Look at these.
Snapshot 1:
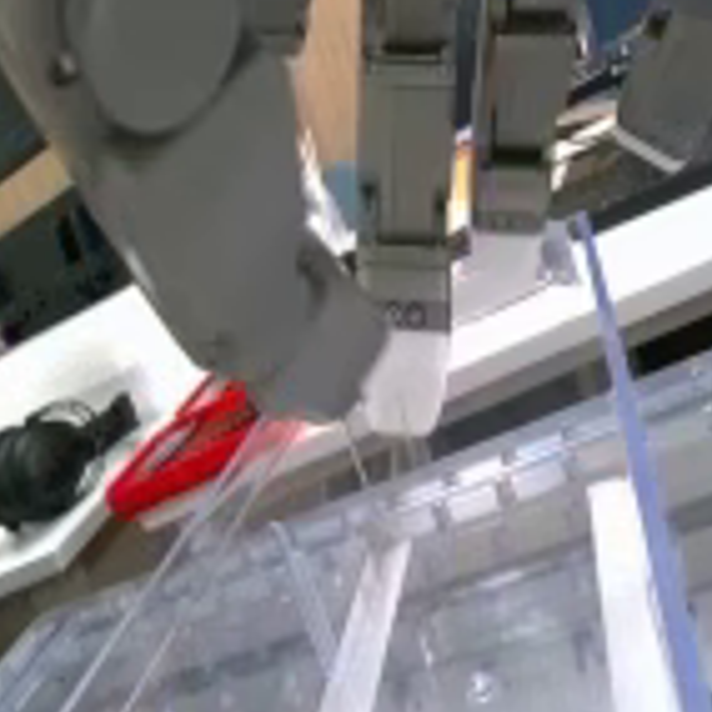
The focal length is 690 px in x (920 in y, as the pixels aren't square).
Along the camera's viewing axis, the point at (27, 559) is 29.1in out.
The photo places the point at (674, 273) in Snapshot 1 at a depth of 19.7in.
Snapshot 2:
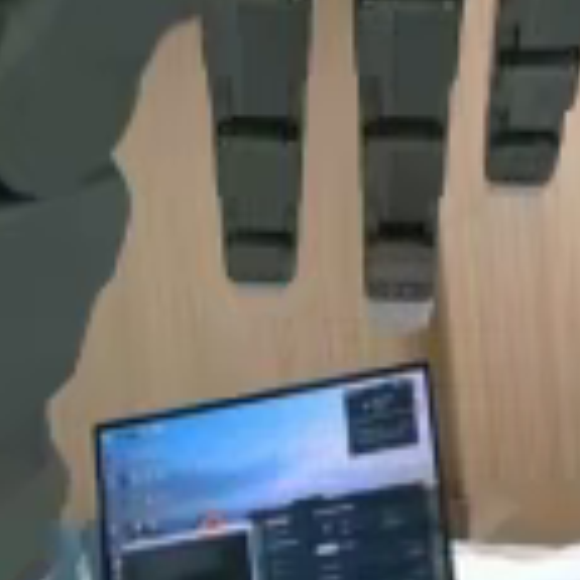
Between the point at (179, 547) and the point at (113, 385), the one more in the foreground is the point at (179, 547).
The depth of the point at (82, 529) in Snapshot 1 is 29.6in.
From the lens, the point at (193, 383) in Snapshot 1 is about 40.5in away.
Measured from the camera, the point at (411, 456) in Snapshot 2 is 40.5in away.
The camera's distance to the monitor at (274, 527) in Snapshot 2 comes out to 41.2in.
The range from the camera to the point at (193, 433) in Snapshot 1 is 29.4in.
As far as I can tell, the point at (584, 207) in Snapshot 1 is 27.5in from the camera.
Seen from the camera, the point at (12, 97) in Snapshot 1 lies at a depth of 49.3in.
